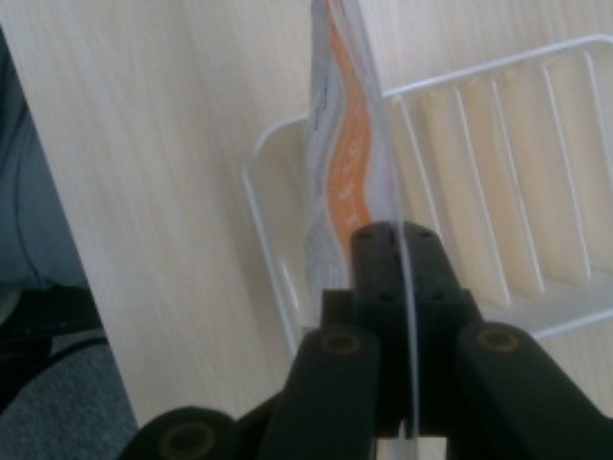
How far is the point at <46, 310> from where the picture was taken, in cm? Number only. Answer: 47.3
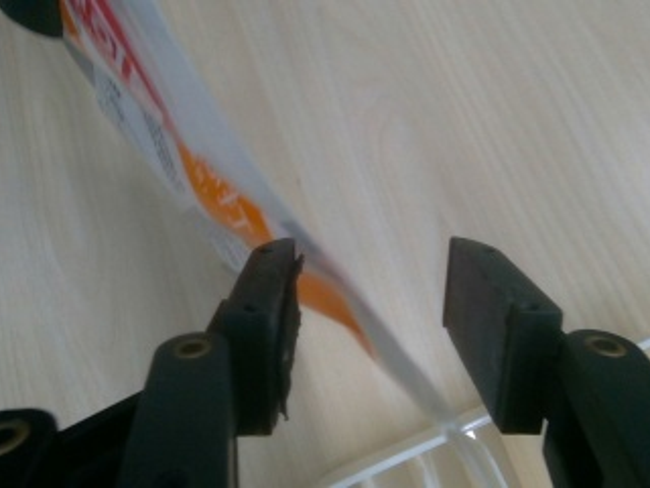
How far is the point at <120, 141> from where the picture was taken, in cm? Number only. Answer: 26.4
